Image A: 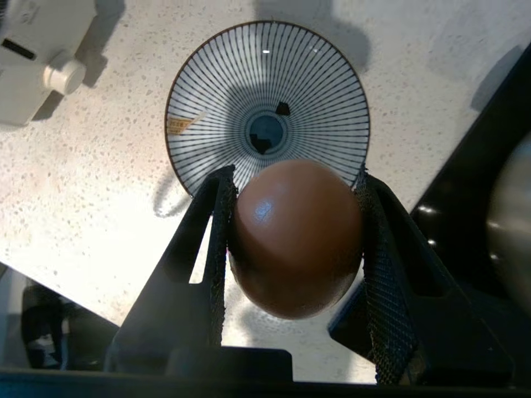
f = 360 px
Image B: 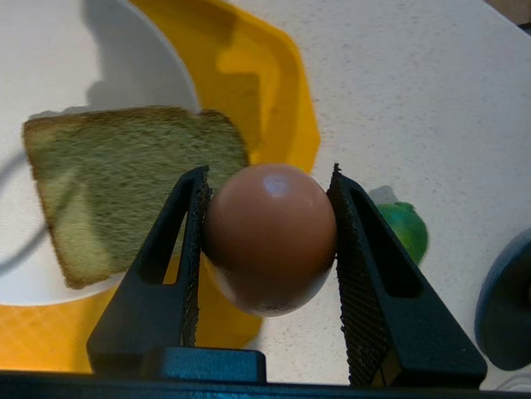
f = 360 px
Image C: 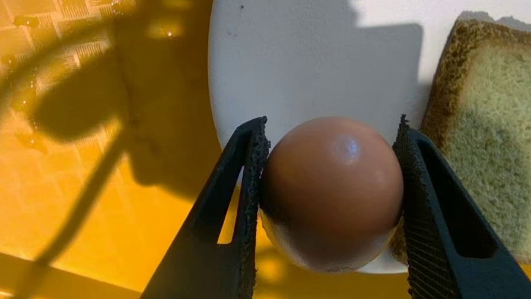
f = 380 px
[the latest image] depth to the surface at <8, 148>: 130 mm
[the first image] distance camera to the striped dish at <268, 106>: 331 mm
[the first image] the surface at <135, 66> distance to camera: 312 mm
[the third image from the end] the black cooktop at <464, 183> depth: 373 mm
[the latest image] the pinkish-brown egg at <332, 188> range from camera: 92 mm
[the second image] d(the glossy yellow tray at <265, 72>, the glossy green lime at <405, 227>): 174 mm
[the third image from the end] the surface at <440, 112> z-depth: 367 mm
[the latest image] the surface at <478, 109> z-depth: 141 mm
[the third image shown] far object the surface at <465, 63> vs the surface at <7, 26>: the surface at <465, 63>
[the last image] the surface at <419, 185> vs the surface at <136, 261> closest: the surface at <419, 185>
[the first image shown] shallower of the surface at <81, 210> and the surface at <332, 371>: the surface at <81, 210>
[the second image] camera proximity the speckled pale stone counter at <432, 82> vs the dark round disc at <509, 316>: the speckled pale stone counter
